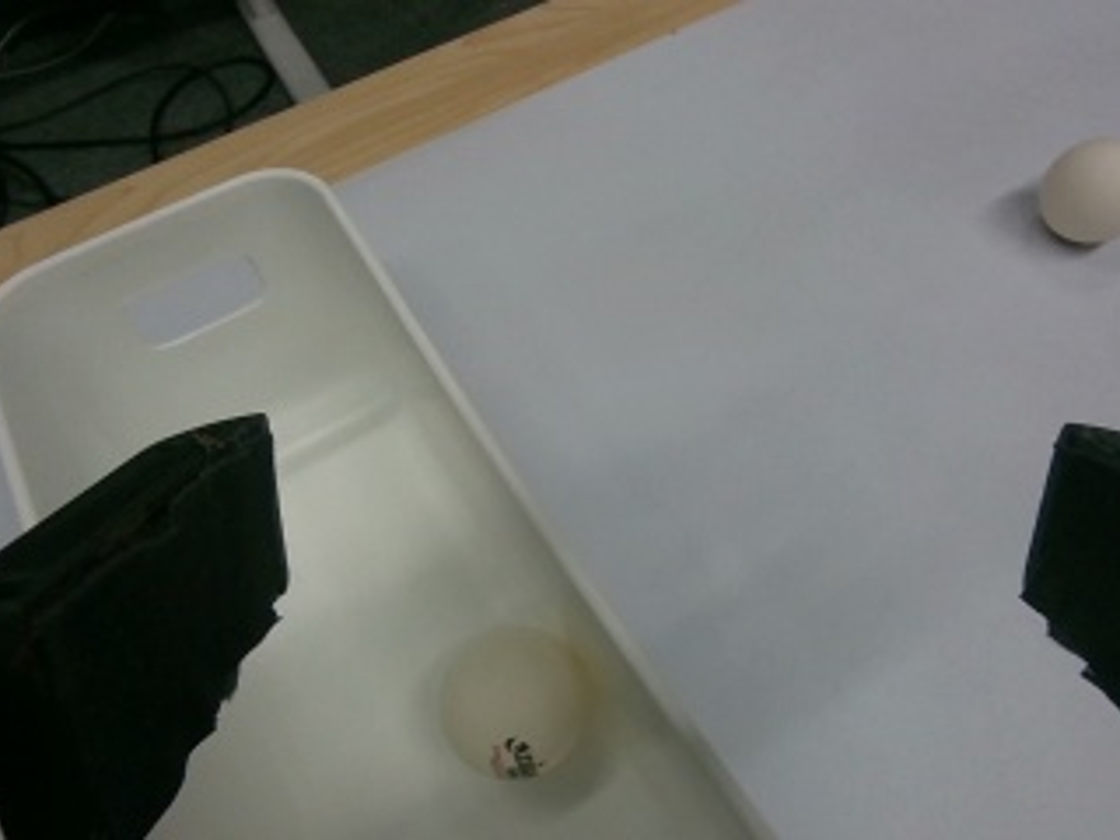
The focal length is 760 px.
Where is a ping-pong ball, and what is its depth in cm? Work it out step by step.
Location: (519, 701)
Endpoints: (442, 703), (596, 703)
Span in pixels = 596 − 442 = 154 px
Physical span ≈ 4.6 cm
Distance = focal length × physical span / span in pixels = 760 × 4.6 / 154 = 22.7 cm
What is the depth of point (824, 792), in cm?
21.2
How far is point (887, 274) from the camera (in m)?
0.308
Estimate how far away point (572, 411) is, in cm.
28.1
